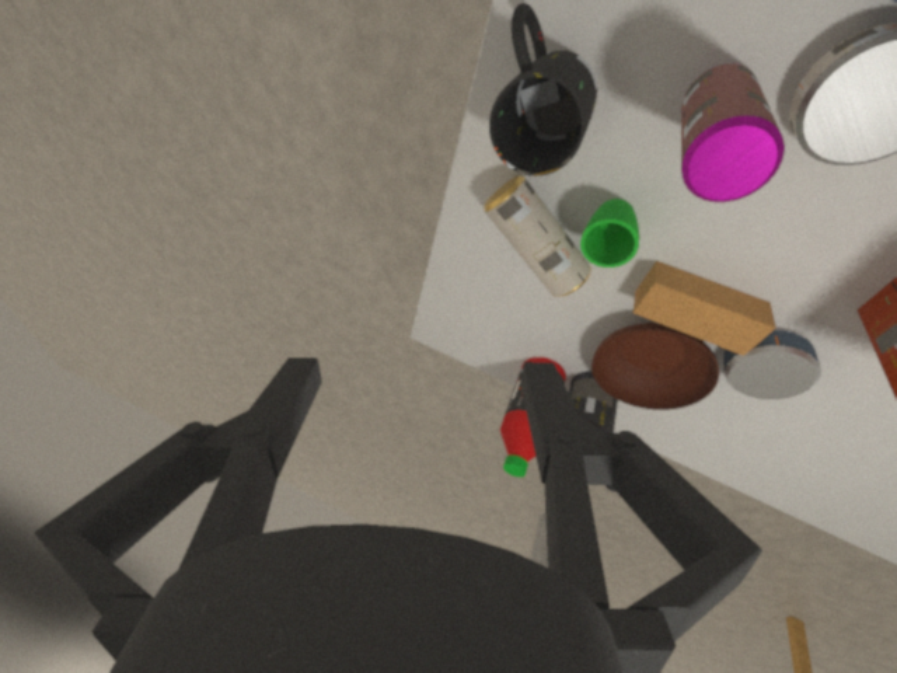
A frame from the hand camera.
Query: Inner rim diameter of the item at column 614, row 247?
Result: 46 mm
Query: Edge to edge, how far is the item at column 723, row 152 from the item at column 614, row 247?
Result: 72 mm
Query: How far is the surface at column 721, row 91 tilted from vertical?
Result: 0°
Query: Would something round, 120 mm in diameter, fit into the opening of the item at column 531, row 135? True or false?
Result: False
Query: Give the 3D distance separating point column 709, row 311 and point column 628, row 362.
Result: 151 mm
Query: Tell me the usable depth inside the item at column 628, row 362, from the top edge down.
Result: 37 mm
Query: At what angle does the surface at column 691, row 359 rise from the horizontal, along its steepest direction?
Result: 27°
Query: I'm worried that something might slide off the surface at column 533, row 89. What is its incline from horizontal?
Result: 0°
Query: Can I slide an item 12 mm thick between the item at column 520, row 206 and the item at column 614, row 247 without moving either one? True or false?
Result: True
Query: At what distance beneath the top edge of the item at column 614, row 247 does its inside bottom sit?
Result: 52 mm
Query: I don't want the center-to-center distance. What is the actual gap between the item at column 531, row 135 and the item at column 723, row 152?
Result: 67 mm
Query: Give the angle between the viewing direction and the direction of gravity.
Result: 49°
